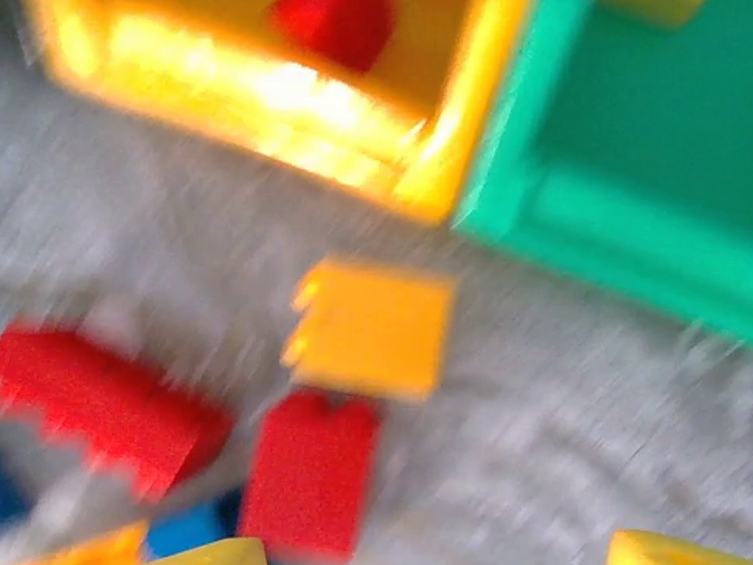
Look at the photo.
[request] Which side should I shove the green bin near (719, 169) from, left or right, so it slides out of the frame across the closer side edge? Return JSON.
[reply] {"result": "left"}
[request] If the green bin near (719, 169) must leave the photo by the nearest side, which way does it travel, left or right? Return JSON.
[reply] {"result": "right"}
